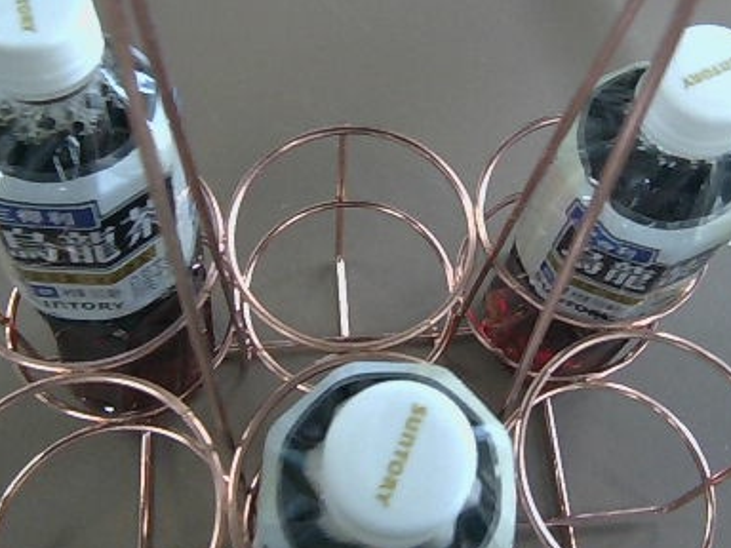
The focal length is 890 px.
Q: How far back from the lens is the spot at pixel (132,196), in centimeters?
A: It's 24.5cm away.
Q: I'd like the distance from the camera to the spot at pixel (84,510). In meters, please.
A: The spot at pixel (84,510) sits about 0.374m away.
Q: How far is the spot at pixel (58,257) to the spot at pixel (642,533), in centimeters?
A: About 26.6cm, straight-line.
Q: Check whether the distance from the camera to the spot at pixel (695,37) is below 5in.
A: No
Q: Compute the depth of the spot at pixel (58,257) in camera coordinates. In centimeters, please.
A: The camera is 25.6cm from the spot at pixel (58,257).
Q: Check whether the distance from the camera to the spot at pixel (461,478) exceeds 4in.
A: Yes
